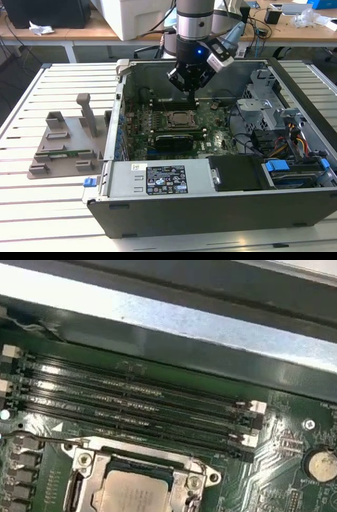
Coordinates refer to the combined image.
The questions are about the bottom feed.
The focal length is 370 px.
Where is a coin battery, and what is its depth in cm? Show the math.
Location: (320, 463)
Edge pixels: (314, 480), (328, 447)
Size in the image = sqrt((328 - 314)^2 + (480 - 447)^2) = 36 px
Real size: about 2.3 cm
Depth = focal length * real size / size in the image = 370 * 2.3 / 36 = 23.6 cm
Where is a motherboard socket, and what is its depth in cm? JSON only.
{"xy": [74, 495], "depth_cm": 23.2}
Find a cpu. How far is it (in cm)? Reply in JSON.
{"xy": [131, 505], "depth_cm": 23.0}
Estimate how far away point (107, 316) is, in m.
0.08
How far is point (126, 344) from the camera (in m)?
0.21
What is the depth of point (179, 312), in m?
0.08
